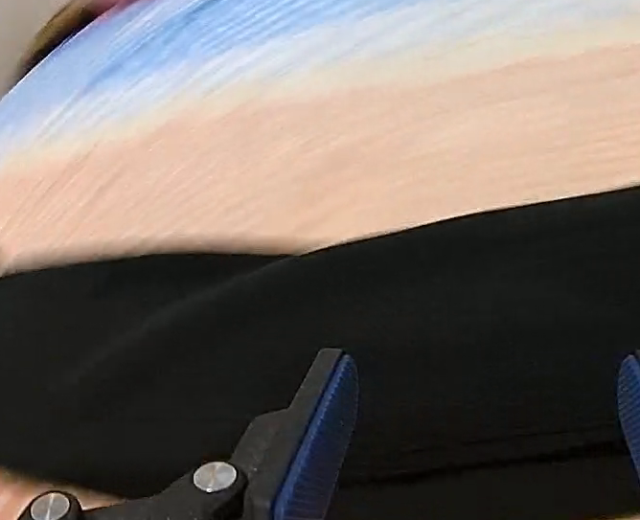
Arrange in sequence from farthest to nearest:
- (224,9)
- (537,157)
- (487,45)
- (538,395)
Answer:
(224,9)
(487,45)
(537,157)
(538,395)

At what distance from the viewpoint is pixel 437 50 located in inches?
21.43

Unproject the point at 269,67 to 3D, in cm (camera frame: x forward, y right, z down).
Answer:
(66.6, -6.6, -22.1)

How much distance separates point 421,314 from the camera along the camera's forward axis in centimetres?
25.0

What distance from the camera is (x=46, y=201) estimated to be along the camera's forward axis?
613 millimetres

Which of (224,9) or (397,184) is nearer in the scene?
(397,184)

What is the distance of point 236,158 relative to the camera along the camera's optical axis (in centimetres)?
48.7

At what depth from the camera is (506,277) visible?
9.50 inches

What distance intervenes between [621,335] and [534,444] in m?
0.052

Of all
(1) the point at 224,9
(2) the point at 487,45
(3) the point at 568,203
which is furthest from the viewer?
(1) the point at 224,9

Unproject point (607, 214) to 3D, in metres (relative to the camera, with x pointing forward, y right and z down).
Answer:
(0.233, 0.124, -0.019)

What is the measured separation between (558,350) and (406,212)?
0.455 feet

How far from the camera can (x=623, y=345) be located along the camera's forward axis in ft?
0.628

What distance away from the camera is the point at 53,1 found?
221.3 cm

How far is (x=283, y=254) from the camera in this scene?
33.6cm

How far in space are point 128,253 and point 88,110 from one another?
0.498 meters

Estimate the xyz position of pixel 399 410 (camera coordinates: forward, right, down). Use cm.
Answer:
(22.9, 3.0, 6.0)

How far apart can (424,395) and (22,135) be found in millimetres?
897

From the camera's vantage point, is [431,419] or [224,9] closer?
[431,419]

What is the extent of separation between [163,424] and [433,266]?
6.09 inches

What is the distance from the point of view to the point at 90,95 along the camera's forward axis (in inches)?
35.56

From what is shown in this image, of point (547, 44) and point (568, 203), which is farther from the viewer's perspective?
point (547, 44)

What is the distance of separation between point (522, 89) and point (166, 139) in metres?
0.366
